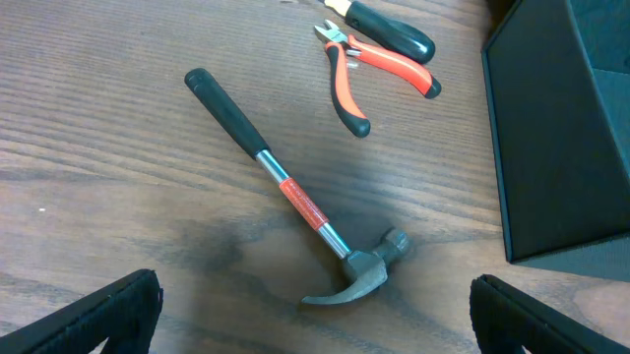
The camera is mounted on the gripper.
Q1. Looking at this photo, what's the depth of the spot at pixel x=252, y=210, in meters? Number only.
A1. 0.189

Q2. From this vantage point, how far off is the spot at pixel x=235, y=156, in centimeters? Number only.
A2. 20.3

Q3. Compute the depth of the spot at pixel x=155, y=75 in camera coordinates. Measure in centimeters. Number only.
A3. 22.4

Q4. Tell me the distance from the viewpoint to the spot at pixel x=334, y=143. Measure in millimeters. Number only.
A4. 214

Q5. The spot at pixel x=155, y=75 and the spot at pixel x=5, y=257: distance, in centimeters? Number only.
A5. 13.7

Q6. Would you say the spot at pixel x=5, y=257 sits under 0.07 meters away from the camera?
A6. nope

